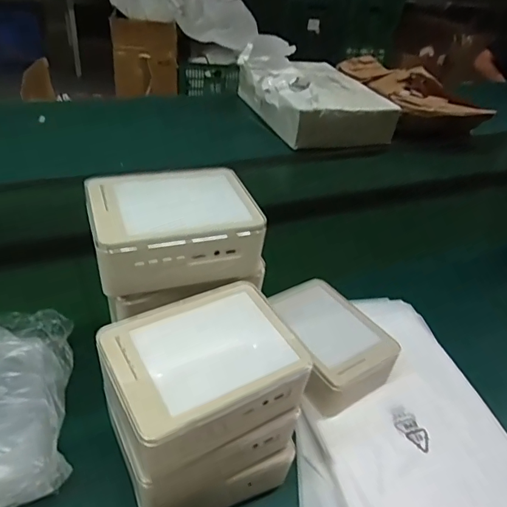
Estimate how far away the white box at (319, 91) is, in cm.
118.6
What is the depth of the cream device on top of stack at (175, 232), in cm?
40.3
